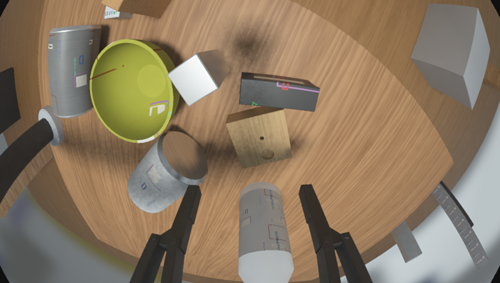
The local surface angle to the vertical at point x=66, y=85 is 52°.
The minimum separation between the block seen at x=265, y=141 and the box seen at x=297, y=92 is 0.6 cm.
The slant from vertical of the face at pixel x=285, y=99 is 90°.
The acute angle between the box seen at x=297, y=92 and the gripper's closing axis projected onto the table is 6°.
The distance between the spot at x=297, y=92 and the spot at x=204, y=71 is 9.3 cm.
